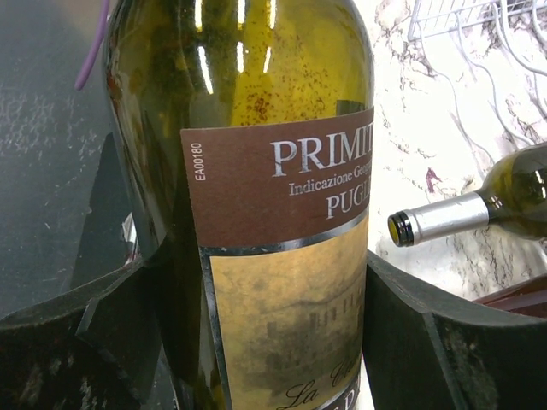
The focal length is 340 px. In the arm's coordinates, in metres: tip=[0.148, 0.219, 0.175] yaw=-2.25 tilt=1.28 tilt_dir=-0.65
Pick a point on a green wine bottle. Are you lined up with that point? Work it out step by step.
Green wine bottle: at (242, 106)
Spot straight below the gripper: (263, 251)
Error right in the image ≈ 0.008 m (as if seen from straight overhead; perspective puts the point's pixel left of the landing spot)
Error up in the image ≈ 0.008 m
Image right, in the arm's axes = (cos(yaw), sin(yaw)) = (cos(-2.25), sin(-2.25)) = (-0.628, -0.778)
Image up, in the arm's axes = (-sin(yaw), cos(yaw)) = (0.778, -0.628)
Move = error right · image right + error up · image up = 0.008 · (-0.628, -0.778) + 0.008 · (0.778, -0.628) = (0.001, -0.011) m
Goal = tip + move = (0.148, 0.219) + (0.001, -0.011) = (0.149, 0.208) m
Length of the move = √(0.001² + (-0.011)²) = 0.011 m
Lined up (within 0.02 m)? 0.011 < 0.02, so yes
